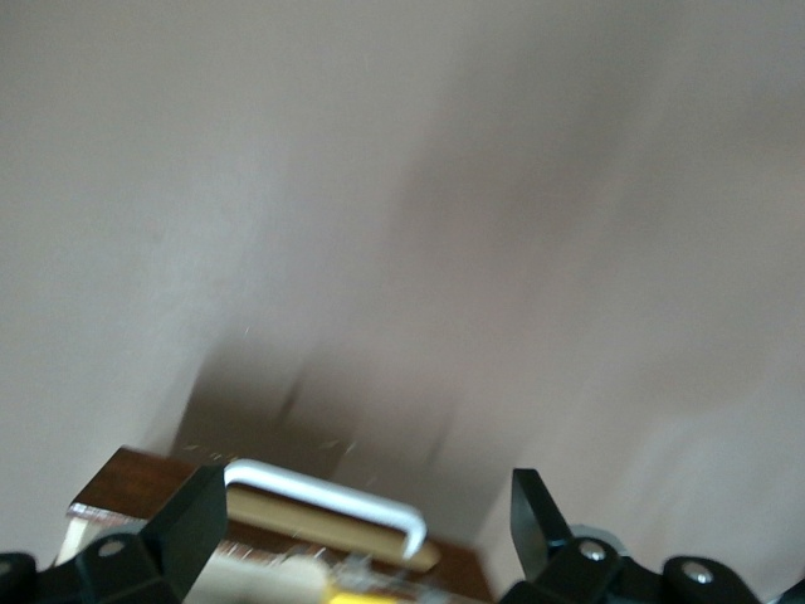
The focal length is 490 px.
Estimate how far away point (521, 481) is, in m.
0.14
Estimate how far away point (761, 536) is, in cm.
63.2
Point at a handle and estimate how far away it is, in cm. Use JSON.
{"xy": [333, 495], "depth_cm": 36.7}
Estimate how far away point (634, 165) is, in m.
0.49
